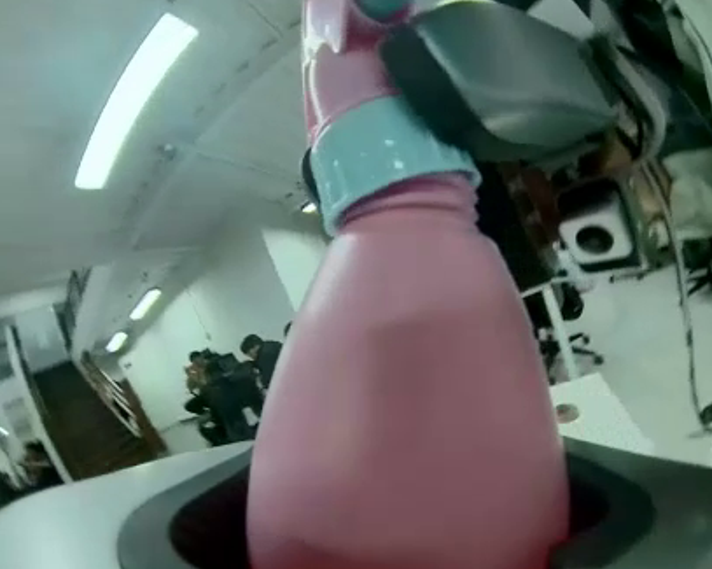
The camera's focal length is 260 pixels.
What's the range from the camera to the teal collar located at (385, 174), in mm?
64
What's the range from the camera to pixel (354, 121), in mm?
67
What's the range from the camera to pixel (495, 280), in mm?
58
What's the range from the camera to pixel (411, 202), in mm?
64
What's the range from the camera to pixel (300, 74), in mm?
1817
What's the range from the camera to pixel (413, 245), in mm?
61
